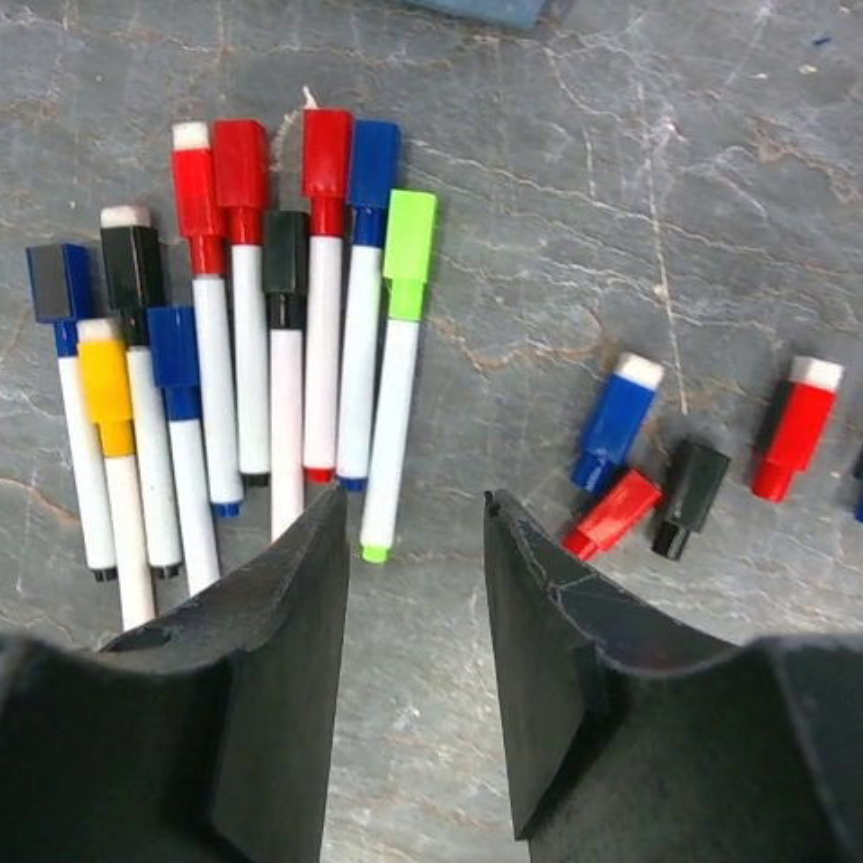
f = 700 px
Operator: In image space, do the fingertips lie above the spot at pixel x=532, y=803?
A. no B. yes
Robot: B. yes
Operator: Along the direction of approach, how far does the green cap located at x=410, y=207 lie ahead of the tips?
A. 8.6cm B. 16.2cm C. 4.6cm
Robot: A. 8.6cm
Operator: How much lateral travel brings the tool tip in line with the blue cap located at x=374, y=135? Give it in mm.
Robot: 11mm to the left.
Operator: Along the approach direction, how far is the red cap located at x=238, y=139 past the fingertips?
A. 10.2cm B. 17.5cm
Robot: A. 10.2cm
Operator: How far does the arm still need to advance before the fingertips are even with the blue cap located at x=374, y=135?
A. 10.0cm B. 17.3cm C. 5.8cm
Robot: A. 10.0cm
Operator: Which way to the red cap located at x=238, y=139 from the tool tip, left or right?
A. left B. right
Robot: A. left
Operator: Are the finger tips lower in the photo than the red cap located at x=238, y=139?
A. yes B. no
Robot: A. yes
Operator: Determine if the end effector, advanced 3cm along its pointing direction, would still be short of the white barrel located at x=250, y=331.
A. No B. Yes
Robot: B. Yes
